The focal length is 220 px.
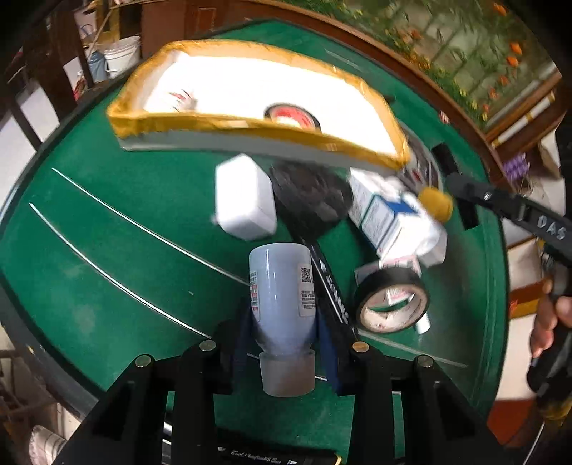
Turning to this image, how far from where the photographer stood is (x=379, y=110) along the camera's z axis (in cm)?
22.9

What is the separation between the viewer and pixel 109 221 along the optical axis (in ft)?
0.43

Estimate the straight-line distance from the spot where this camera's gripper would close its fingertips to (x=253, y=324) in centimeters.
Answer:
2.7

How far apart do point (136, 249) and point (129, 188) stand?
0.06 metres

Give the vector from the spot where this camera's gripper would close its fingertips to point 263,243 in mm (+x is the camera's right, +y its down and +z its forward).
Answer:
(-14, -37, 33)

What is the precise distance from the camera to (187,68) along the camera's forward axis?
0.661 ft

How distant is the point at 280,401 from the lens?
0.426 ft

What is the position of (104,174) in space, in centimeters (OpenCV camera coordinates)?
(-15.9, -6.4, 13.9)

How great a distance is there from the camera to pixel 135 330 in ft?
0.38

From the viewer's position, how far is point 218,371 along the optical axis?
0.07 meters

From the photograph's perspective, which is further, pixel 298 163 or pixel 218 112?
pixel 218 112

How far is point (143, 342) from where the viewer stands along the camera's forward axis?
116 millimetres

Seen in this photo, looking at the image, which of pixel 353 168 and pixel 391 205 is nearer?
pixel 391 205

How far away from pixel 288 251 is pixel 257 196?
4.1 centimetres

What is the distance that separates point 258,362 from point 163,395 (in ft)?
0.27

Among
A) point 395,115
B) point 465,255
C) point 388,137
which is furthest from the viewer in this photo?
point 395,115

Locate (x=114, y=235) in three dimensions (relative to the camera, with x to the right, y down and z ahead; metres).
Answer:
(-0.127, -0.008, 0.131)

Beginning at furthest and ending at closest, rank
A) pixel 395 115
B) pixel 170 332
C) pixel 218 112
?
1. pixel 395 115
2. pixel 218 112
3. pixel 170 332

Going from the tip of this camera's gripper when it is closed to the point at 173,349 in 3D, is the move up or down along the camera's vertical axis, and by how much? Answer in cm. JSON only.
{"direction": "down", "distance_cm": 3.4}

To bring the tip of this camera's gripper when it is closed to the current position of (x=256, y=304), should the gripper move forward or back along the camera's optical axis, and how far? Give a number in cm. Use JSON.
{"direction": "back", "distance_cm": 2.2}

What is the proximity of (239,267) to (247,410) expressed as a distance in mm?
105

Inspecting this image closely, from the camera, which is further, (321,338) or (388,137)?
(388,137)

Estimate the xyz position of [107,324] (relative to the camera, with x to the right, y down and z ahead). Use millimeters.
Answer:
(-123, 55, 111)

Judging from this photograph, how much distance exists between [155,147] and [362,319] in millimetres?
222

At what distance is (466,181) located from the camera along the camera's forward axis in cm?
11.5

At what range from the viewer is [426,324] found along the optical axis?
17.0 cm

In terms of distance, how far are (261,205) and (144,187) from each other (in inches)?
4.07
